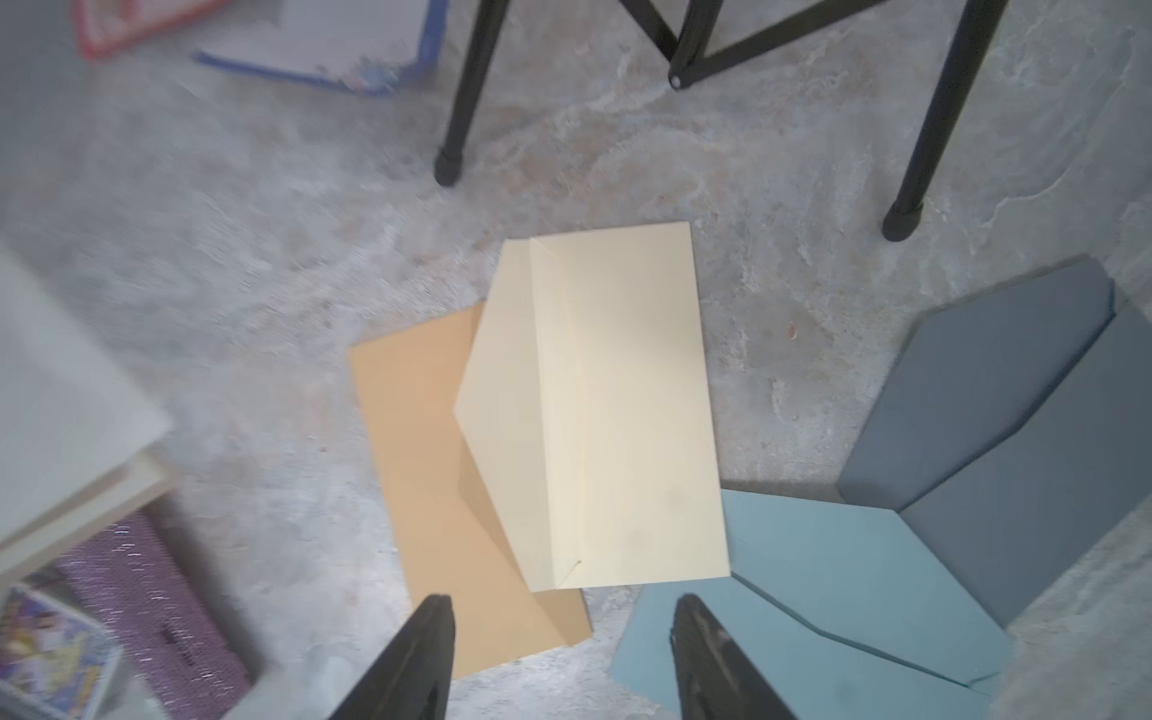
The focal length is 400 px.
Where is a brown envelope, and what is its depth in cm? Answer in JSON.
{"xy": [458, 561], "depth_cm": 27.1}
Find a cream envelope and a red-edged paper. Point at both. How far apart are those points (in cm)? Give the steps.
Cream envelope: pixel (582, 401), depth ~ 27.8 cm
Red-edged paper: pixel (114, 23), depth ~ 30.8 cm
Offset across the image ~ 44.3 cm
Depth offset = 30.8 - 27.8 = 3.0 cm
Distance = sqrt(offset across the image**2 + depth offset**2) = sqrt(44.3**2 + 3.0**2) = 44.4 cm
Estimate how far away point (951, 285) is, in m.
0.277
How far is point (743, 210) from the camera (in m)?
0.286
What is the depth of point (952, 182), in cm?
28.4
